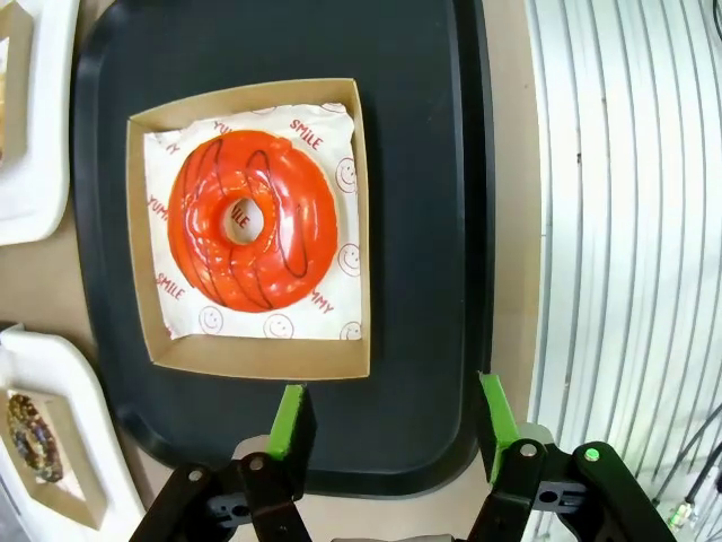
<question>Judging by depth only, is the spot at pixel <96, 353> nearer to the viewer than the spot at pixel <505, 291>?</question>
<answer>No.</answer>
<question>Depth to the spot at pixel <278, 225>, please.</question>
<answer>Approx. 19.2 cm.</answer>
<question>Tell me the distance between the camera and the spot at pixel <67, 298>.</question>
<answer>Approx. 26.4 cm.</answer>
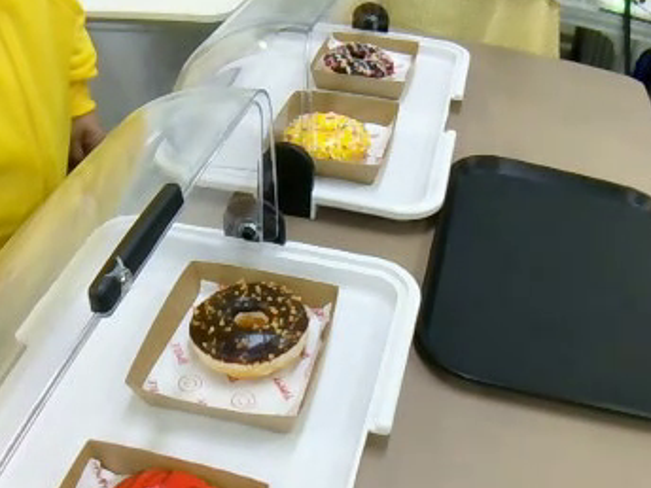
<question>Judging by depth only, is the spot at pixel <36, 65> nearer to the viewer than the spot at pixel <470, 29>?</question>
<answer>Yes.</answer>
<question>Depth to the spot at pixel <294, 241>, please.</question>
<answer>Approx. 66.0 cm.</answer>
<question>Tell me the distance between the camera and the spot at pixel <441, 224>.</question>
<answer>Approx. 67.9 cm.</answer>
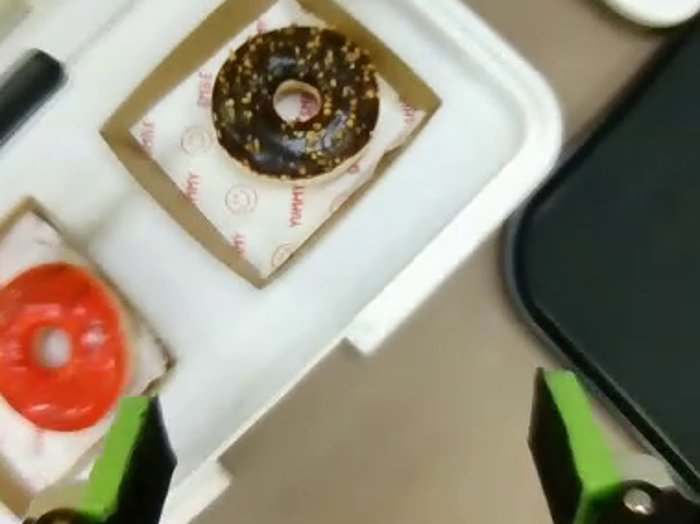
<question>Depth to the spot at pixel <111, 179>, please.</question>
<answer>Approx. 37.7 cm.</answer>
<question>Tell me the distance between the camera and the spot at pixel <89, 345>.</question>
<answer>Approx. 33.0 cm.</answer>
